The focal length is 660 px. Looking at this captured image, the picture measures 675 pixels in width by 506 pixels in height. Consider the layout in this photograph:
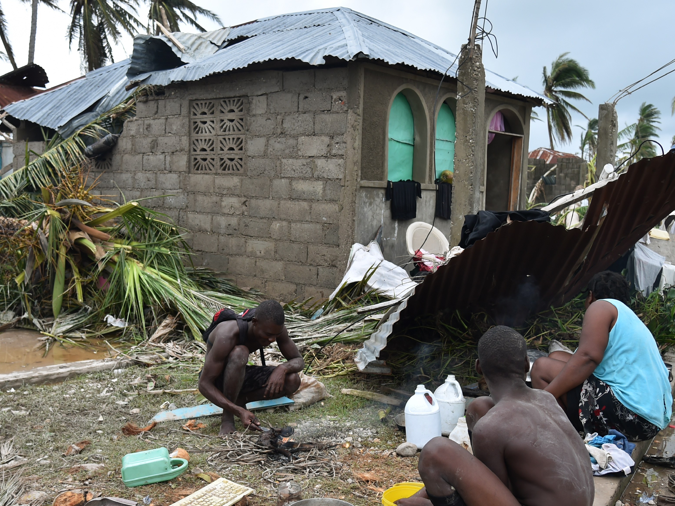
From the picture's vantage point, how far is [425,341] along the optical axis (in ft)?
18.3

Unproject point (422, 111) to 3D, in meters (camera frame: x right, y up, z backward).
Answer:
(1.14, 1.92, -9.12)

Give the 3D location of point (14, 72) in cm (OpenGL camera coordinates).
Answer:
(-884, 495, -1753)

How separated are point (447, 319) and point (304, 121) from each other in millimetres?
3630

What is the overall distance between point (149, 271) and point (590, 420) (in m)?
4.99

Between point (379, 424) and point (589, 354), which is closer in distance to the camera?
point (589, 354)

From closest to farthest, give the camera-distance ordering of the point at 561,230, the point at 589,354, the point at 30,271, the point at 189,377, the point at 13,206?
the point at 589,354, the point at 561,230, the point at 189,377, the point at 30,271, the point at 13,206

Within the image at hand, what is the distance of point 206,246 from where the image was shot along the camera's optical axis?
9217 mm

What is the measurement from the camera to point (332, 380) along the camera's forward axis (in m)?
5.71

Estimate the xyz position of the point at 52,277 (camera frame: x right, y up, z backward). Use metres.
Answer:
(-3.44, -0.29, -7.69)

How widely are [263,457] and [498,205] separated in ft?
30.0

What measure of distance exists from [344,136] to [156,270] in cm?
270

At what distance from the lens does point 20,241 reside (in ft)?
25.4

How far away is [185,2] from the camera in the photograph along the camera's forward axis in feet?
85.1

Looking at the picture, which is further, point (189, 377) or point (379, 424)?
point (189, 377)

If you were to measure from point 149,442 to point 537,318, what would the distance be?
11.0 ft

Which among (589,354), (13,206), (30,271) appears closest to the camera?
(589,354)

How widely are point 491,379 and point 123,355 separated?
457cm

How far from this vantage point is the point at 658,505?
12.5 ft

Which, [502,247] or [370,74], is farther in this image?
[370,74]

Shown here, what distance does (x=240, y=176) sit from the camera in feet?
28.7

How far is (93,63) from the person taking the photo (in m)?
24.5

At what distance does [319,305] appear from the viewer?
7.58 meters
